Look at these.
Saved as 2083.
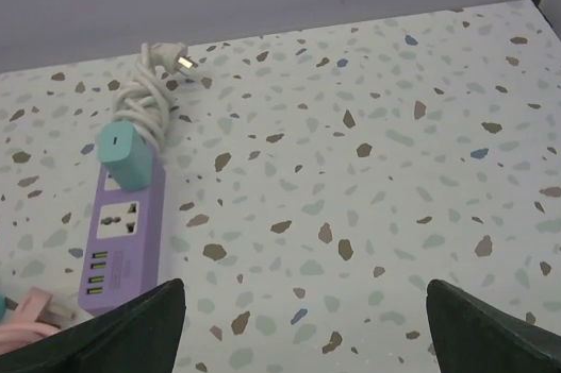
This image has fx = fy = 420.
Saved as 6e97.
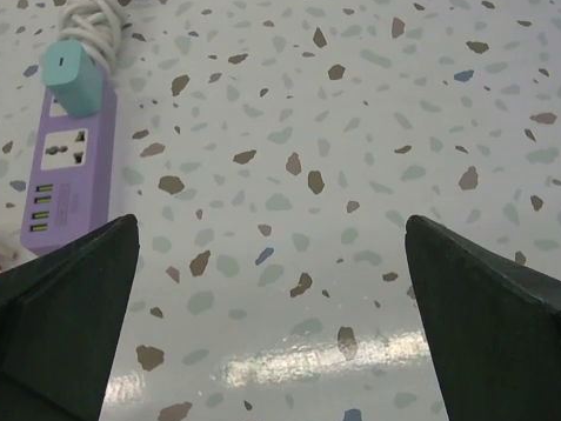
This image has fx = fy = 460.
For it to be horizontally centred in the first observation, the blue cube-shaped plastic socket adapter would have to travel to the right.
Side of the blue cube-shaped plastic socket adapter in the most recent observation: left.
